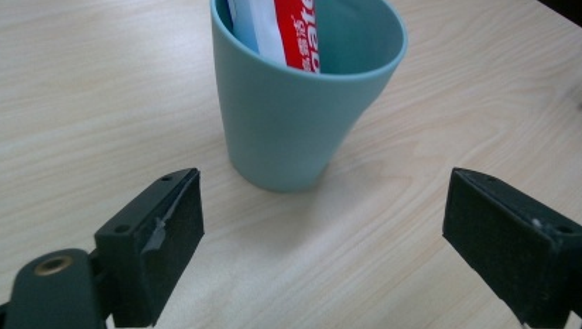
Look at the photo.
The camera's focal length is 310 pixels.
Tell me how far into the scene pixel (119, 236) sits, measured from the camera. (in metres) Pixel (119, 236) sits about 0.062 metres away.
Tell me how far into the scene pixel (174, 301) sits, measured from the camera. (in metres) Pixel (174, 301) sits about 0.152 metres away.
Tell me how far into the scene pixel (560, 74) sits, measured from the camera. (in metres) Pixel (560, 74) sits about 0.345 metres away.
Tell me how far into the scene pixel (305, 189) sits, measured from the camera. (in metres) Pixel (305, 189) sits about 0.201 metres away.
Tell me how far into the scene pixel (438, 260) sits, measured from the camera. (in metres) Pixel (438, 260) sits about 0.189 metres away.
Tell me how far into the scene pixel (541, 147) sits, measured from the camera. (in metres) Pixel (541, 147) sits about 0.268 metres away.
